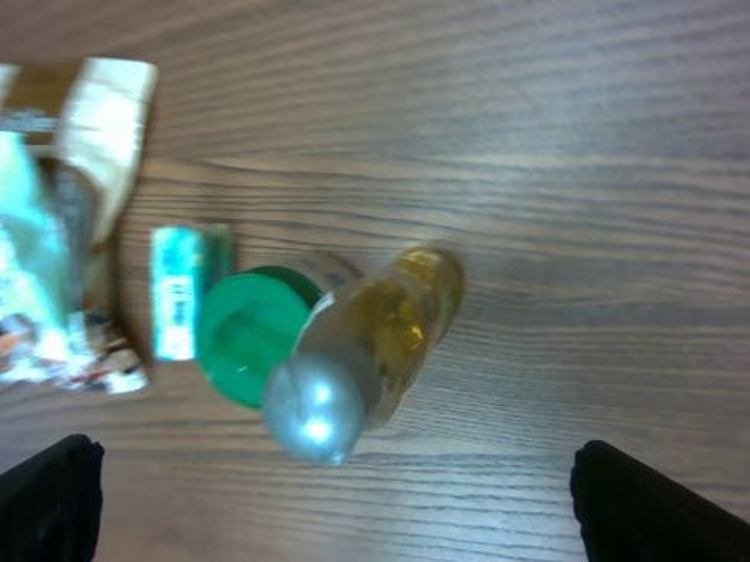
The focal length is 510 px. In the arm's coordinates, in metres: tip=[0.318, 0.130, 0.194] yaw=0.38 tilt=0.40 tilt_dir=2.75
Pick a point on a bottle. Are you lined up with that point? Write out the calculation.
Bottle: pixel (386, 328)
Where the gripper would land: (448, 303)
Offset right in the picture ≈ -0.011 m
Offset up in the picture ≈ 0.007 m, after correcting for the viewing angle (in raw pixels, the point is below the landing spot)
Picture right, in the arm's axes = (cos(yaw), sin(yaw)) = (cos(0.38), sin(0.38)) = (0.929, 0.371)
Picture up, in the arm's axes = (-sin(yaw), cos(yaw)) = (-0.371, 0.929)
Move = offset right × picture right + offset up × picture up = -0.011 × (0.929, 0.371) + 0.007 × (-0.371, 0.929) = (-0.013, 0.002) m
Target = tip + move = (0.318, 0.130) + (-0.013, 0.002) = (0.305, 0.132) m
Length of the move = √((-0.013)² + 0.002²) = 0.013 m
Lined up (within 0.02 m)? 0.013 < 0.02, so yes
